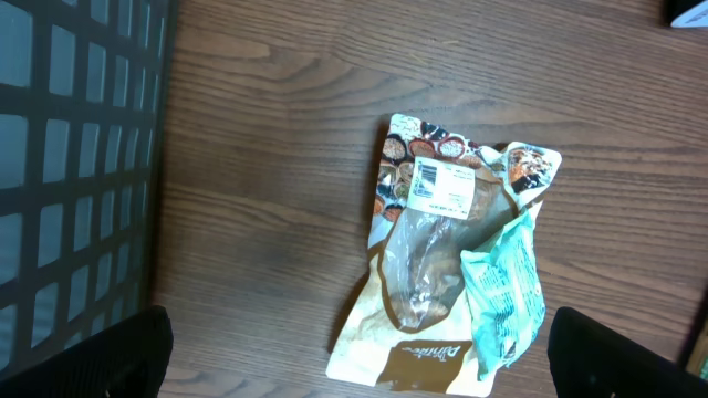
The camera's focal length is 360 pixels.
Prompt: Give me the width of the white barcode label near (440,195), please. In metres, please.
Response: 0.049 m.

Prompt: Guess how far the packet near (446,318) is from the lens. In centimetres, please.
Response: 29.3 cm.

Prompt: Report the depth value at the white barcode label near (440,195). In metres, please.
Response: 0.275 m.

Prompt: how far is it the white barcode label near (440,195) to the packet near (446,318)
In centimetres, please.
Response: 10.3 cm.

